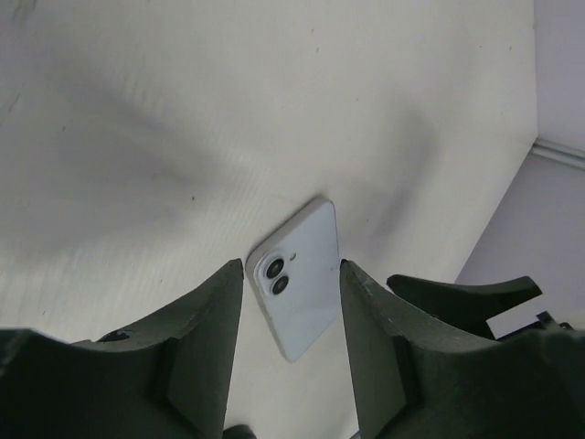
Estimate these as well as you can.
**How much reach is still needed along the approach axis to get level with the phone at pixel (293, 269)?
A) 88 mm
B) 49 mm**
B

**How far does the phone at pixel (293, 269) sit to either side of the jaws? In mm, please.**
right by 1 mm

